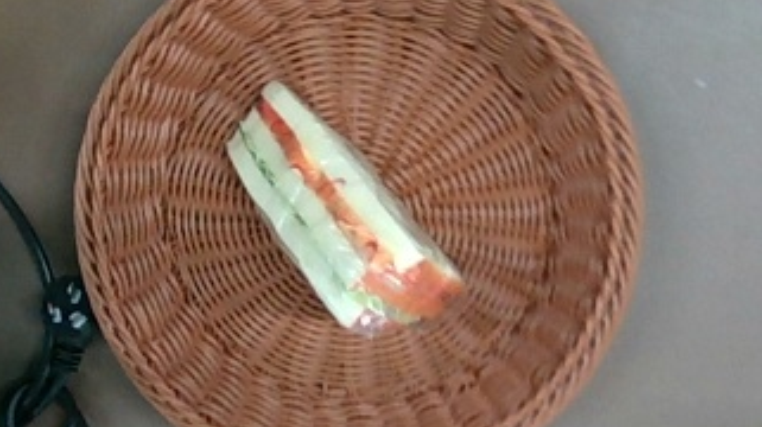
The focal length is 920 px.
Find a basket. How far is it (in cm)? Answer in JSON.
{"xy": [575, 340], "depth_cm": 48.7}
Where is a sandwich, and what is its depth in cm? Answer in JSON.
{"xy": [345, 207], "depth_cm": 42.8}
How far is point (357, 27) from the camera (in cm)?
49.3
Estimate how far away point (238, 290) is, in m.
0.528
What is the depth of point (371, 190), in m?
0.427
